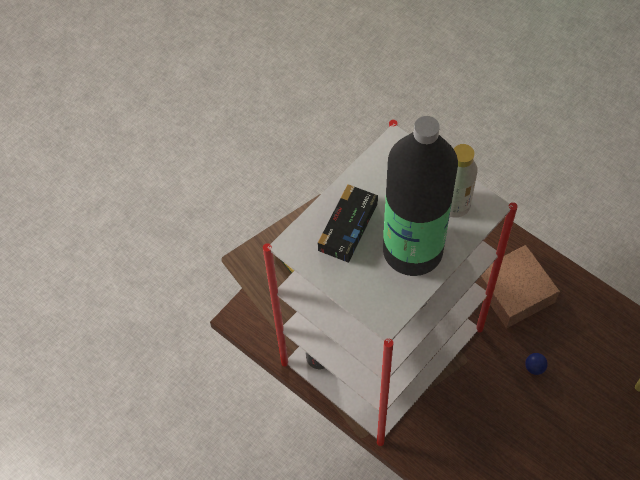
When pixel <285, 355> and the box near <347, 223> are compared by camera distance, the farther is pixel <285, 355>.
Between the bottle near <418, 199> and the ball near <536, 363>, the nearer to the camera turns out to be the bottle.
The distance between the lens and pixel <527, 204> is 2.76 meters.
